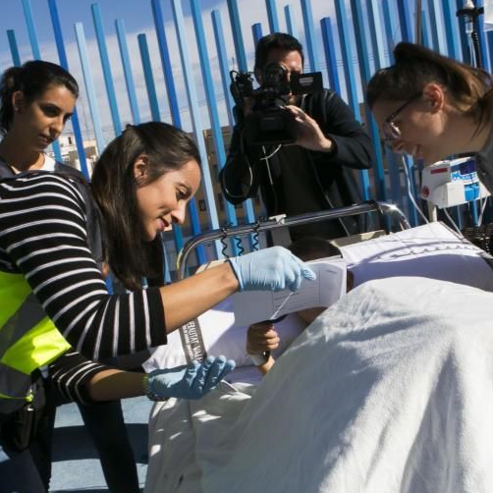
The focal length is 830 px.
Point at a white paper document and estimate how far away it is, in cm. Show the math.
Pixel: (290, 300)
Edges: (235, 315), (345, 276)
Size in pixels = √((345 − 235)² + (315 − 276)²) = 117 px
True size ≈ 28.8 cm
Distance = focal length × true size / size in pixels = 830 × 28.8 / 117 = 204.3 cm
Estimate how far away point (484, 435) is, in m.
1.362
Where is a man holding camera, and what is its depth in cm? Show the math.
Pixel: (298, 147)
Edges: (260, 39), (327, 238)
Size in pixels = √((327 − 260)² + (238 − 39)²) = 210 px
True size ≈ 74.4 cm
Distance = focal length × true size / size in pixels = 830 × 74.4 / 210 = 294.1 cm
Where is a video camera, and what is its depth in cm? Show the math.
Pixel: (271, 102)
Edges: (247, 143), (291, 72)
Size in pixels = √((291 − 247)² + (143 − 72)²) = 84 px
True size ≈ 27.8 cm
Distance = focal length × true size / size in pixels = 830 × 27.8 / 84 = 274.7 cm
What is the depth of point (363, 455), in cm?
140.0
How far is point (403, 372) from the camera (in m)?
1.449
